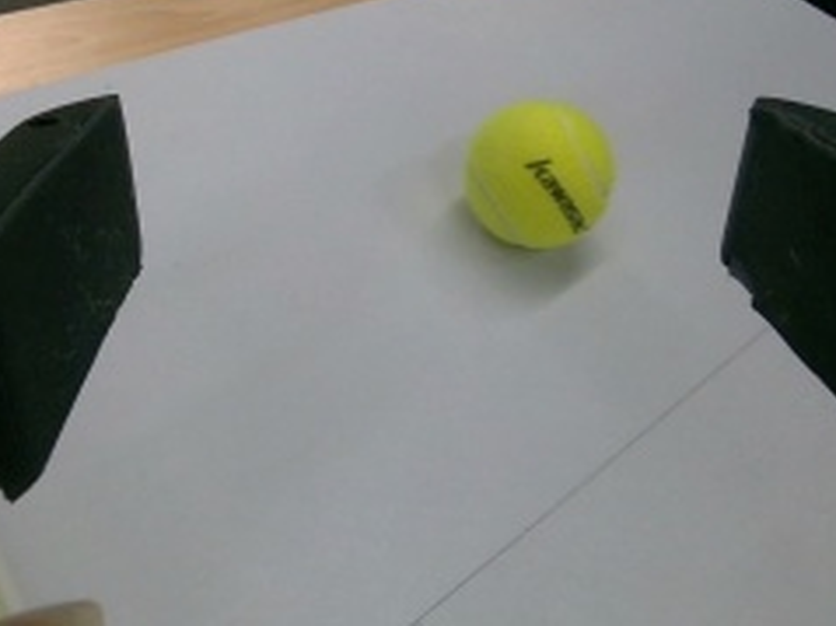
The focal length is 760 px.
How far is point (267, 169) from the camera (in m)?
0.36
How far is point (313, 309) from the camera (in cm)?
31.0
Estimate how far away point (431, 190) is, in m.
0.37
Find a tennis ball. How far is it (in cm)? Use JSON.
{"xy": [540, 166], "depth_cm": 31.0}
